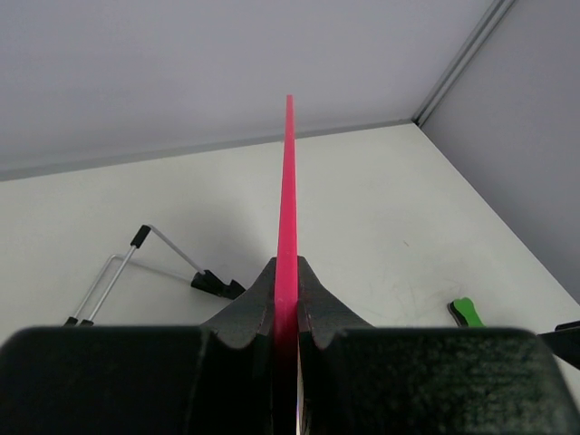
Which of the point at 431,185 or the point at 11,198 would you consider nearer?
the point at 11,198

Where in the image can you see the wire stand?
(136, 258)

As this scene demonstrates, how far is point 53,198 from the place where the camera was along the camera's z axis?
495 millimetres

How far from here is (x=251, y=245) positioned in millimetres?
548

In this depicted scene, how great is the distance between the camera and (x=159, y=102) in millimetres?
536

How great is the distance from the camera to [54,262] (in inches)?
17.44

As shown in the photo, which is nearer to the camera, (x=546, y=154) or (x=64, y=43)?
(x=64, y=43)

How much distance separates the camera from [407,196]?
0.743m

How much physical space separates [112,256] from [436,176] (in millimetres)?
691

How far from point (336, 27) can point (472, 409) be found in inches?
25.73

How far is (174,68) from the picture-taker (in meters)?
0.503

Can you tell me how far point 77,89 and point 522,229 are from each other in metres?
0.908

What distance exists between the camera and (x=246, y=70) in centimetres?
56.6

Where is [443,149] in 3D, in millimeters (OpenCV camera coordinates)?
(401, -197, 940)

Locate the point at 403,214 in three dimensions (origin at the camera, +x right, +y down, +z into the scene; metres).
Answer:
(0.221, -0.018, 0.705)

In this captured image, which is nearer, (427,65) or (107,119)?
(107,119)

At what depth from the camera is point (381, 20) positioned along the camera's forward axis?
0.619 metres

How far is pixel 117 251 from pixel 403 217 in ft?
1.664
